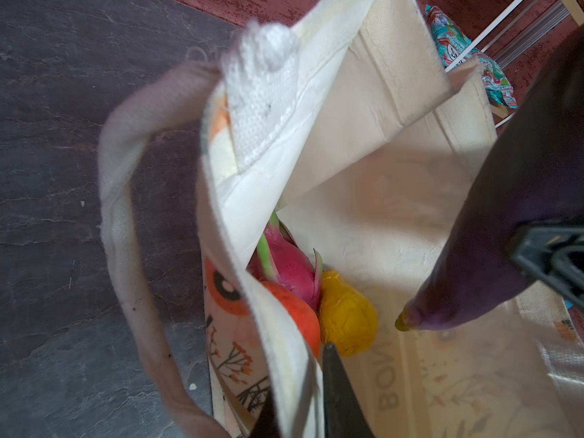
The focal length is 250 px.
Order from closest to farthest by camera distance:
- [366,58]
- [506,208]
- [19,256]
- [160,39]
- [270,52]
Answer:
[270,52] < [506,208] < [366,58] < [19,256] < [160,39]

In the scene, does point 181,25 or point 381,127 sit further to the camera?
point 181,25

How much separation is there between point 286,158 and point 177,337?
243 mm

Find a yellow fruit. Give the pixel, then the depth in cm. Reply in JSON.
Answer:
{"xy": [346, 322], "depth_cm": 24.3}

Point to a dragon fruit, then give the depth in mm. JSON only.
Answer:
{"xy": [289, 261], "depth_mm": 248}

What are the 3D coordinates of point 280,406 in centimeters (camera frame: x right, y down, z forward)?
(-0.2, 4.4, 6.2)

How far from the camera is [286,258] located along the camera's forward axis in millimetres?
248

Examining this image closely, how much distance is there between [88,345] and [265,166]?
0.849 ft

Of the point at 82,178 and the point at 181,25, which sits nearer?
the point at 82,178

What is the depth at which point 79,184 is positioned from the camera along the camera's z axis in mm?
282

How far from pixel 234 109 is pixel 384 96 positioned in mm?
99

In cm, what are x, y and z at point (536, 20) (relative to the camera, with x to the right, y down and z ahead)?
(63.8, -48.5, 58.8)

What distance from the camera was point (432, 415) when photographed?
219mm

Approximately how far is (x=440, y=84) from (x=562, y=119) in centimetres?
5.5

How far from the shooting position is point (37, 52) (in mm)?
314

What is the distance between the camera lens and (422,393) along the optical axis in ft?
0.757

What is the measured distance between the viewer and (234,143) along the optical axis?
0.237ft

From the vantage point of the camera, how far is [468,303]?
0.390 ft

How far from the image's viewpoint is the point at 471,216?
10.5cm

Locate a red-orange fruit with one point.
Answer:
(296, 318)
